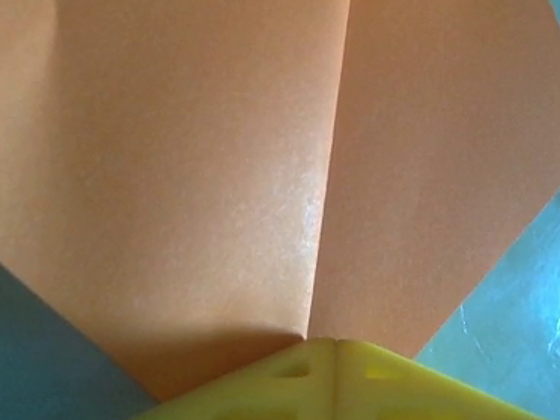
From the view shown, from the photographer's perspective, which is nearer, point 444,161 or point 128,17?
point 128,17

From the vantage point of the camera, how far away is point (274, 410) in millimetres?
75

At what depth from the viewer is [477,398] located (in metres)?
0.073

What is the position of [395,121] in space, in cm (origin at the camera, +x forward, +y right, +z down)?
(9.5, 1.9, -1.4)

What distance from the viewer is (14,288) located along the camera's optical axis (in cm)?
7.4

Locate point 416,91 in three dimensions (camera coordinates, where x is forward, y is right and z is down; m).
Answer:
(0.096, 0.023, -0.020)

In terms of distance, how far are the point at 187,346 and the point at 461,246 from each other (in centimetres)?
5.4

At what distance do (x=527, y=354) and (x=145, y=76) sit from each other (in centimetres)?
9.9

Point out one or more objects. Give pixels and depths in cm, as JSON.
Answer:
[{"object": "sheet", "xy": [190, 121], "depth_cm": 7.5}]

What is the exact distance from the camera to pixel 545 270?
4.81 inches

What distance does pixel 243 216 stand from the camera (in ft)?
0.268

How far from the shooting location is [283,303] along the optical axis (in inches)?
3.50

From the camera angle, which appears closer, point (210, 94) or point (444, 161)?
point (210, 94)

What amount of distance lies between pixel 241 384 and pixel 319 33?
0.160 ft

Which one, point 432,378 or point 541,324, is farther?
point 541,324

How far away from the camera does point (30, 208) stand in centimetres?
6.8

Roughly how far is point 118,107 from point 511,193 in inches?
3.04

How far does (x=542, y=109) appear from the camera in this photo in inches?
4.44
